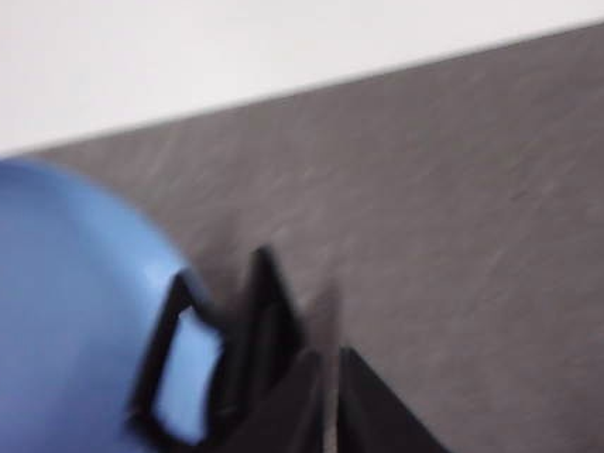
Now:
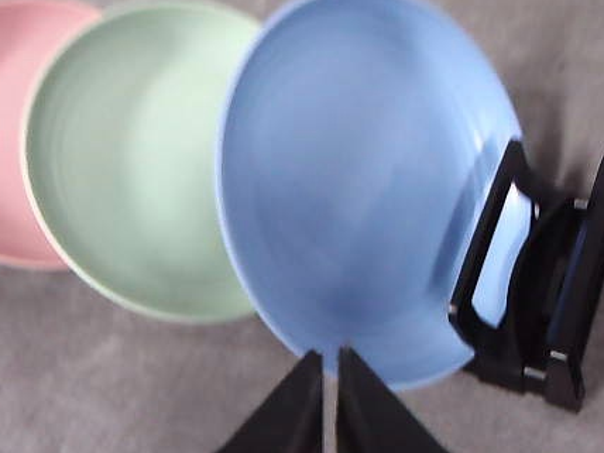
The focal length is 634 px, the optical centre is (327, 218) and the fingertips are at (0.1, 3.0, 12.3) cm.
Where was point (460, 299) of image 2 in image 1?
[138, 405]
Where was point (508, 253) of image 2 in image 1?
[199, 386]
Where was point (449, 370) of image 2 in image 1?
out of view
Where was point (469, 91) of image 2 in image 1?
[142, 250]
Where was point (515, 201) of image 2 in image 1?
[197, 337]
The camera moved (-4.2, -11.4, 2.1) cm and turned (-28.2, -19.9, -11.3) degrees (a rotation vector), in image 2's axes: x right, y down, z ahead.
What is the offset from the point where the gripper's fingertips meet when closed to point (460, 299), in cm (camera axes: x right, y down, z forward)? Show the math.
In image 1: (138, 405)
Lens distortion: small
Corrected for the turn = (138, 405) rotated by (28.2, 19.9, 11.3) degrees = (367, 67)
Disparity in y = 67 − 299 = -232 px
Pixels from centre = 67 − 218 = -151 px
Depth = (focal length × move down − pixels from centre × move ahead) / disparity = (634 × (-11.4) − (-151) × 2.1) / (-232) = (-7227.6 − (-317.1)) / (-232) = -6910.5 / (-232) = 29.8 cm
Right of the camera = (x − centre x) × depth / focal length = (460 − 327) × 29.8 / 634 = 6.3 cm
Down from the camera = (y − centre y) × depth / focal length = (299 − 218) × 29.8 / 634 = 3.8 cm
From the fingertips = (right, down, depth) − fingertips = (6.3, 3.8, 29.8) − (0.1, 3.0, 12.3) = (6.2, 0.8, 17.5) cm
Between the fingers? no
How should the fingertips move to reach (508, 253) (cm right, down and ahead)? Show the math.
In image 1: (199, 386)
Lens distortion: small
Corrected for the turn = (199, 386) rotated by (28.2, 19.9, 11.3) degrees = (426, 60)
Disparity in y = 60 − 253 = -193 px
Pixels from centre = 60 − 218 = -158 px
Depth = (focal length × move down − pixels from centre × move ahead) / disparity = (634 × (-11.4) − (-158) × 2.1) / (-193) = (-7227.6 − (-331.8)) / (-193) = -6895.8 / (-193) = 35.7 cm
Right of the camera = (x − centre x) × depth / focal length = (508 − 327) × 35.7 / 634 = 10.2 cm
Down from the camera = (y − centre y) × depth / focal length = (253 − 218) × 35.7 / 634 = 2.0 cm
From the fingertips = (right, down, depth) − fingertips = (10.2, 2.0, 35.7) − (0.1, 3.0, 12.3) = (10.1, -1.0, 23.4) cm
Between the fingers? no
